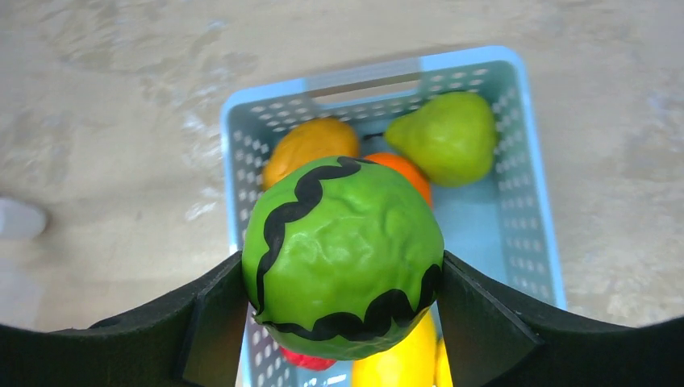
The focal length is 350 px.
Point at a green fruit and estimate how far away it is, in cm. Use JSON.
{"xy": [343, 253], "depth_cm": 11.1}
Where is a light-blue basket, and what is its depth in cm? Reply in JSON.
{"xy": [492, 213], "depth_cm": 29.7}
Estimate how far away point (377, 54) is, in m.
0.33
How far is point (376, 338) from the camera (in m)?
0.12
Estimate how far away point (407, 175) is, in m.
0.25
